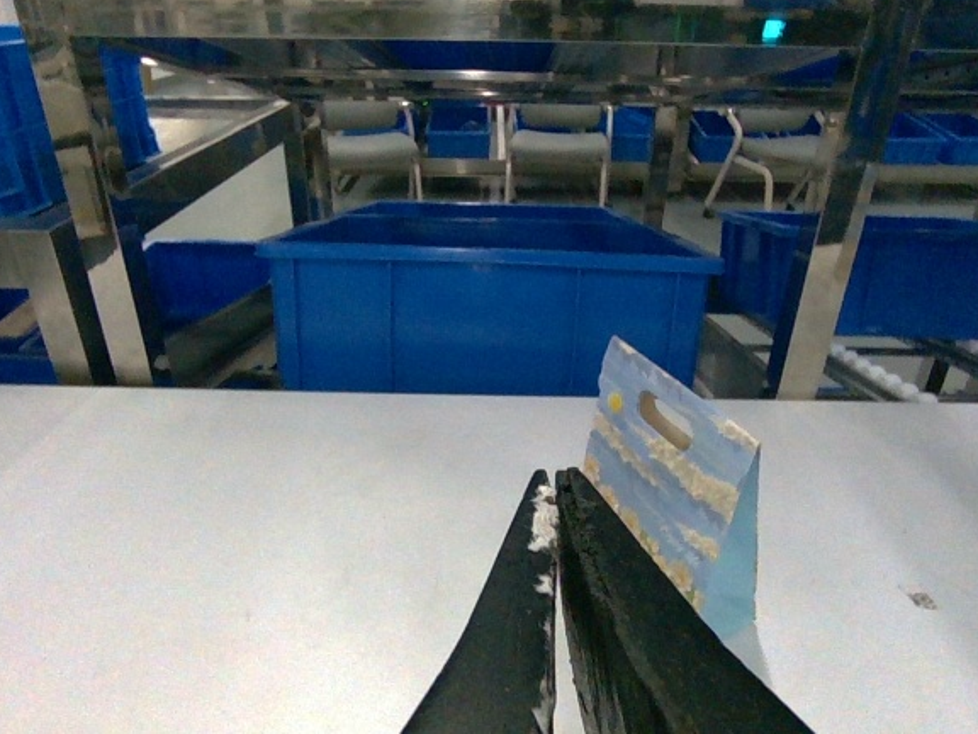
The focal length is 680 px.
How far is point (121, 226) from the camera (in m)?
0.62
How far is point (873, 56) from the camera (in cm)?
51.9
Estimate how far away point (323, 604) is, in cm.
43.7
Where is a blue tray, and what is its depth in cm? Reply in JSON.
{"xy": [418, 318], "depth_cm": 70.9}
